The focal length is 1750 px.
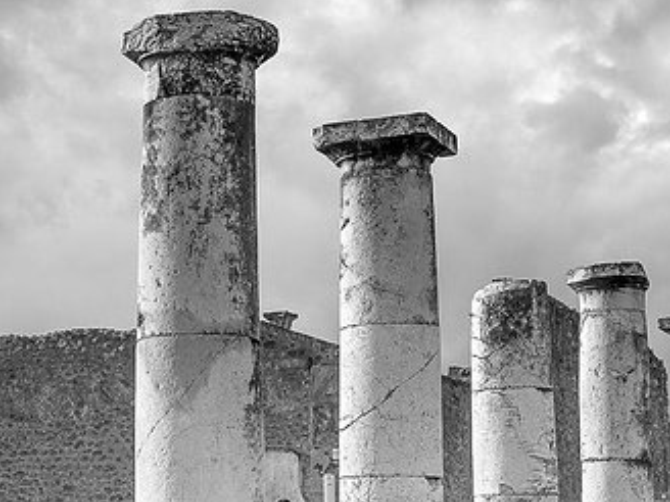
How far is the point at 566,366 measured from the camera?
1222 inches

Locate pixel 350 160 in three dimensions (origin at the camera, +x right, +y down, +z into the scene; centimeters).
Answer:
(9, -55, 1063)

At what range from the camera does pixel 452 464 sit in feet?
95.9

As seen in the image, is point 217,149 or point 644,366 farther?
point 644,366

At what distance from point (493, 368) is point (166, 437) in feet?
18.3

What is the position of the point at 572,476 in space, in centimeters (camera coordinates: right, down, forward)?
(443, 421, 3260)

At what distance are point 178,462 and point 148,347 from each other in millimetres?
549

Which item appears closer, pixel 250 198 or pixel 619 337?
pixel 250 198

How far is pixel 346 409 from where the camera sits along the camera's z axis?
1045 centimetres

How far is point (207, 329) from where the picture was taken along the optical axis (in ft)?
26.1

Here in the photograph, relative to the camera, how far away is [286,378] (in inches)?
1129

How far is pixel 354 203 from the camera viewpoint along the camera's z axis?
10516mm

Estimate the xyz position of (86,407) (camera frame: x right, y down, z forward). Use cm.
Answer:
(-396, 249, 2776)

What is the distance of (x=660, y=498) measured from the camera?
31867 mm

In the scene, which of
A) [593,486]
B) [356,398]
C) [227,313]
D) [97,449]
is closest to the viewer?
[227,313]

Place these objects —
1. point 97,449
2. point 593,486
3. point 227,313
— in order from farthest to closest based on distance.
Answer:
point 97,449, point 593,486, point 227,313

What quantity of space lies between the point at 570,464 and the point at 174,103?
24977 millimetres

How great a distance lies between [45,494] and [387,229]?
59.8ft

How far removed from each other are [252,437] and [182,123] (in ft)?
4.90

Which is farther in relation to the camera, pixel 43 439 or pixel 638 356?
pixel 43 439

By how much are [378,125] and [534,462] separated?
3668 millimetres

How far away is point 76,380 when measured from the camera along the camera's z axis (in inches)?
1095

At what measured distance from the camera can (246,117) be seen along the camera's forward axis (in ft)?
27.0
